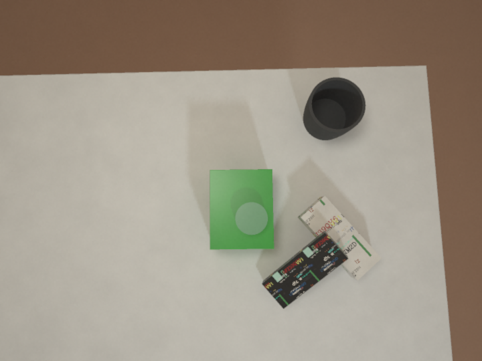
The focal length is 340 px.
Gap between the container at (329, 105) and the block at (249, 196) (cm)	9 cm
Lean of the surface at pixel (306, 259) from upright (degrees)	74 deg
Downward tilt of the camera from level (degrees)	84 deg
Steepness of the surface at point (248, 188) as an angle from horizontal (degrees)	0 deg
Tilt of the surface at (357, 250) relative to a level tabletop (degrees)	0 deg
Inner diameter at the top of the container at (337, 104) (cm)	7 cm
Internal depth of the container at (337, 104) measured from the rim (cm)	7 cm
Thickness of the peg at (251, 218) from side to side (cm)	5 cm
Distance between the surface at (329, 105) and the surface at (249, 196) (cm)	21 cm
